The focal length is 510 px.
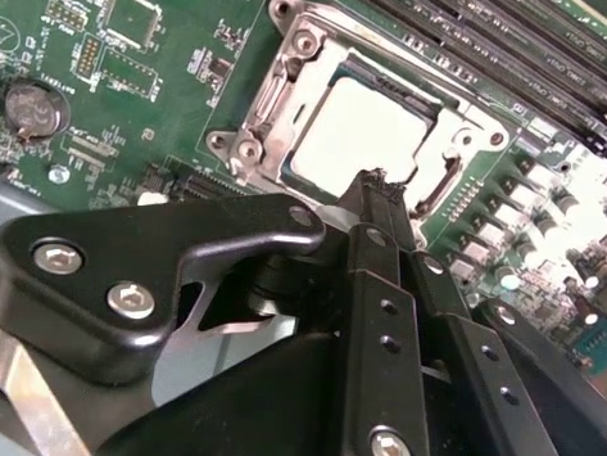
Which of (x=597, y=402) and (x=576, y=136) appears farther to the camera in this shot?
(x=576, y=136)

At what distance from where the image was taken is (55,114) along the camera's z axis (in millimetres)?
198

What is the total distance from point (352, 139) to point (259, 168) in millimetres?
38

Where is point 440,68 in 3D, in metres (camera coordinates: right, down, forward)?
(0.050, -0.058, 0.183)

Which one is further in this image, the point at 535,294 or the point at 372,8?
the point at 535,294

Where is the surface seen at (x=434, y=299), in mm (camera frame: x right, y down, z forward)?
(28, 15, 108)

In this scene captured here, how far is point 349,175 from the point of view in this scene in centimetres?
19.8

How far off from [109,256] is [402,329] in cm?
4.9

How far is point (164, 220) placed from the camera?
0.303 feet

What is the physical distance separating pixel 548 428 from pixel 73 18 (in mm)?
195

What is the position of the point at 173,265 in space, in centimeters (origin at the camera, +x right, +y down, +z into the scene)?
(-2.1, 0.6, 8.3)

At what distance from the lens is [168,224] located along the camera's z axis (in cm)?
9.2

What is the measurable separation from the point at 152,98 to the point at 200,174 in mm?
34

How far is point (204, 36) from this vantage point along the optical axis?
18.5 cm

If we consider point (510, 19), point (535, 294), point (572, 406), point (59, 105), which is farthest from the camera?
point (535, 294)

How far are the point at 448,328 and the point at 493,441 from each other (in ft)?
0.089

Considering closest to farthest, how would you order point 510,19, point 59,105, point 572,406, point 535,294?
point 572,406 → point 510,19 → point 59,105 → point 535,294

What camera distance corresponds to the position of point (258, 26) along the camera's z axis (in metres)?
0.182

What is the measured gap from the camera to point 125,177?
0.216 m

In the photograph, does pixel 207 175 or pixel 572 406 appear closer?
pixel 572 406

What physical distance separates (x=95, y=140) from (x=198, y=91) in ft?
0.159

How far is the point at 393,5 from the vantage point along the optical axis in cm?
17.3

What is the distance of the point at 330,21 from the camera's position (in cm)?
17.6
